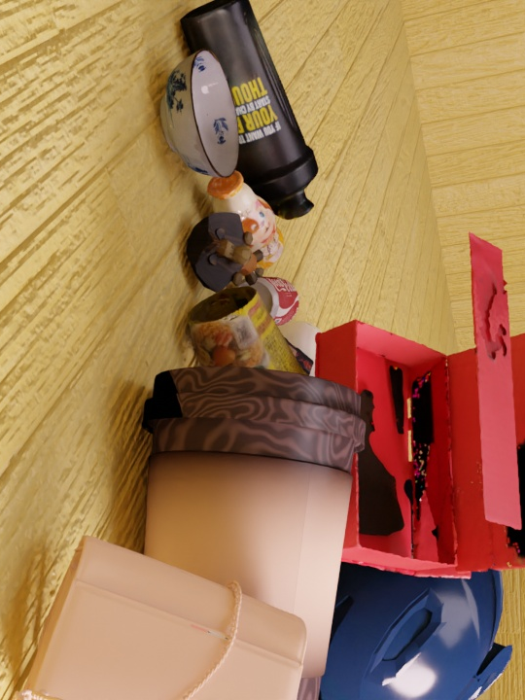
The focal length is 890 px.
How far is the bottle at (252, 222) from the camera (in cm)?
88.2
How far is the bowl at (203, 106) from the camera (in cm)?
81.0
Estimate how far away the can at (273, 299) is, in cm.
94.6
